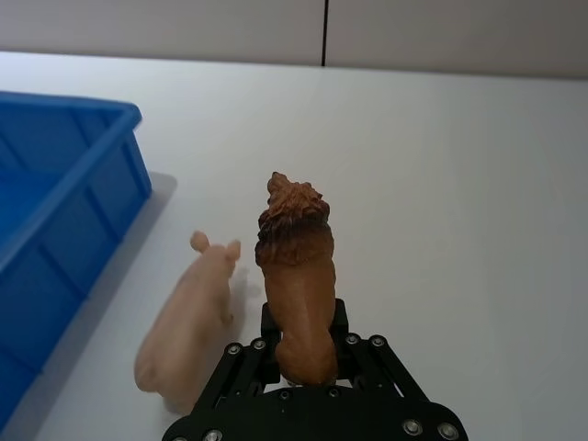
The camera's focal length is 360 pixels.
If I'm looking through this camera, how far away is the pale peach-pink eared doll located at (x=188, y=335)?
A) 16.4 centimeters
B) 34.3 centimeters
C) 71.9 centimeters
-> A
is the fuzzy reddish-brown toy doll located at (x=296, y=266) further away than 9 centimeters from cam
A) Yes
B) No
-> A
is the point at (x=64, y=365) more distant from the lens than the point at (x=441, y=78)
A) No
B) Yes
-> A
Depth reading at the point at (x=196, y=135)?
A) 150.3 centimeters
B) 73.2 centimeters
C) 35.6 centimeters
-> C
how far is the pale peach-pink eared doll located at (x=188, y=335) from the point at (x=441, y=78) in real life
A) 199.7 centimeters
B) 69.3 centimeters
C) 117.6 centimeters
D) 40.8 centimeters
-> D
What's farther from the viewpoint: the point at (x=36, y=215) or the point at (x=514, y=314)?
A) the point at (x=514, y=314)
B) the point at (x=36, y=215)
-> A
